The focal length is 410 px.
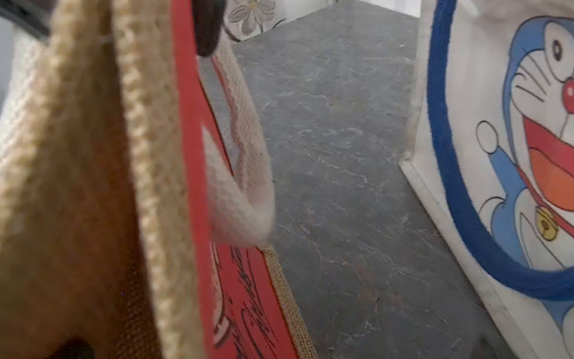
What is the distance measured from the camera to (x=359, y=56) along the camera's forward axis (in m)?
0.63

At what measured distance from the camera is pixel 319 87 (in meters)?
0.57

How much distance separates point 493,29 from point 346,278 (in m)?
0.20

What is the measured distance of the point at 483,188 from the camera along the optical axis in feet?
1.01

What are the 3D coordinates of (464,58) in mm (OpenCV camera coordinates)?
(127, -82, 297)

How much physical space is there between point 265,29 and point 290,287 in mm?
588

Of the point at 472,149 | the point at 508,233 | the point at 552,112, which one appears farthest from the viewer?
the point at 472,149

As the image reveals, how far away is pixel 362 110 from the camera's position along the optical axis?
514 millimetres

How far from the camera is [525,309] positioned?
0.946ft

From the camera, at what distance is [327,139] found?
48.1cm

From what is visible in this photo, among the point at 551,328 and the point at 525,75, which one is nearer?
the point at 525,75

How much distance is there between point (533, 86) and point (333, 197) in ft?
0.69

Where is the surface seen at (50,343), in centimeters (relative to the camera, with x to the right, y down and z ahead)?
(-4.0, 2.5, 7.2)

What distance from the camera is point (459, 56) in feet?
0.99

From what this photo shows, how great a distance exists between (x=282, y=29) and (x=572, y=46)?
0.61 m

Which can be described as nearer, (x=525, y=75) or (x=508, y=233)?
(x=525, y=75)

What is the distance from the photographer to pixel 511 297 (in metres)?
0.30

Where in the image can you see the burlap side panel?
[58,219]
